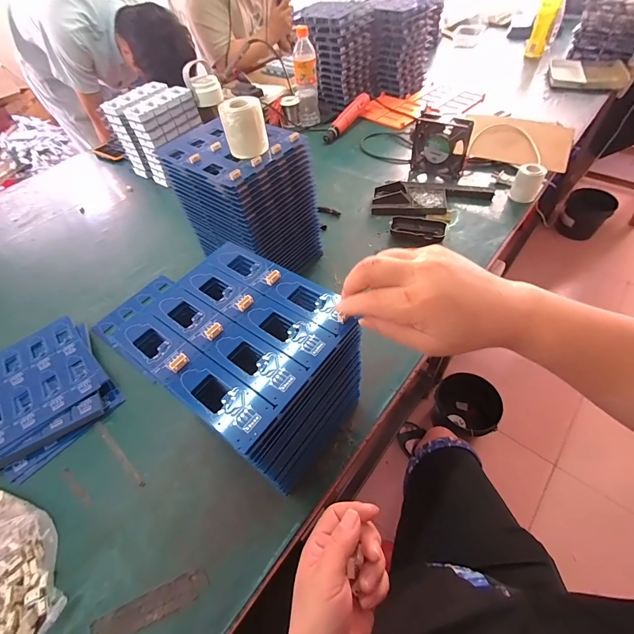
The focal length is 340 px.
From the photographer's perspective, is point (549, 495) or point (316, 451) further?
point (549, 495)

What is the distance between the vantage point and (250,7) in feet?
4.472

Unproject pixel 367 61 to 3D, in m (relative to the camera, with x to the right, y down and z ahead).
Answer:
(0.155, -0.789, 1.045)

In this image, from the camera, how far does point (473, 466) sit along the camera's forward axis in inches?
25.98

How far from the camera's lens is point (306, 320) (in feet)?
1.032

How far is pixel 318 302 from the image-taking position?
327mm

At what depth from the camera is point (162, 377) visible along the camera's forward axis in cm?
29.2

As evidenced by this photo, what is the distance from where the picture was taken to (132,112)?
77.3 cm

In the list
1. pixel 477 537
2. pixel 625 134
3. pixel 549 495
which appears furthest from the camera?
pixel 625 134

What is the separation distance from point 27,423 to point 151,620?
320 millimetres

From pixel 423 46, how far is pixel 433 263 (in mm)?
1183

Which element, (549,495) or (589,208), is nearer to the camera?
(549,495)

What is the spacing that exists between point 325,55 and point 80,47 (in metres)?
0.781

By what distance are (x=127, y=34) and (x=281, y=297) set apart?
124.3 cm

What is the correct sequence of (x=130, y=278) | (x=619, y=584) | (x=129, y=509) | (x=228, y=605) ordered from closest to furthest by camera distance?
(x=228, y=605) < (x=129, y=509) < (x=130, y=278) < (x=619, y=584)

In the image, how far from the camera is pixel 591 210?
1592 mm

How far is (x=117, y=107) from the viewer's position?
2.650 feet

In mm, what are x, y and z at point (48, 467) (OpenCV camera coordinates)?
(-376, 211, 474)

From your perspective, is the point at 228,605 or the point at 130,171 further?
the point at 130,171

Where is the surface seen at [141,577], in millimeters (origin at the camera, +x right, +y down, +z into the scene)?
(-205, 305, 396)

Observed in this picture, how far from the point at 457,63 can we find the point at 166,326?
1.702 m

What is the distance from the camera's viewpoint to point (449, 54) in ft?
4.614

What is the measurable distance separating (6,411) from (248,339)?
46.0 centimetres
